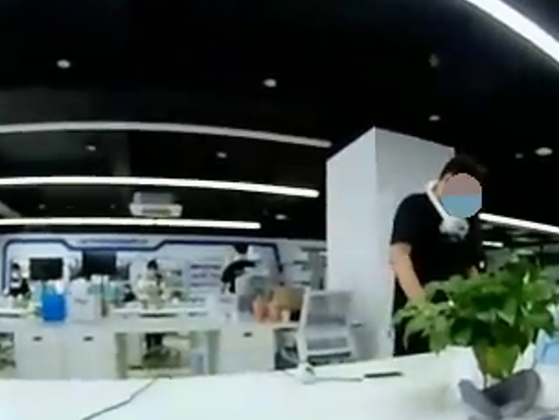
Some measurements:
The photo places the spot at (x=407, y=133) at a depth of 11.8 feet.
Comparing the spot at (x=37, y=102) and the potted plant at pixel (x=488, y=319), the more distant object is the spot at (x=37, y=102).
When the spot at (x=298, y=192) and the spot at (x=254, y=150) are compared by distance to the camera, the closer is the spot at (x=254, y=150).
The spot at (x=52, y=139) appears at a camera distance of 12.0 feet.
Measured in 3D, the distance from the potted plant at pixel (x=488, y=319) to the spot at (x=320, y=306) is 7.3 feet.
